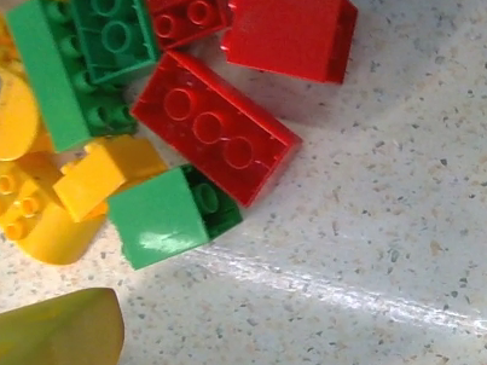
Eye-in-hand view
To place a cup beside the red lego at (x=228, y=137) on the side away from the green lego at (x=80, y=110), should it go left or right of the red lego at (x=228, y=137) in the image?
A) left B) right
B)
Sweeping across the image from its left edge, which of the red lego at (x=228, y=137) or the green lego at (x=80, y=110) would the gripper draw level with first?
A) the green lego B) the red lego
A)
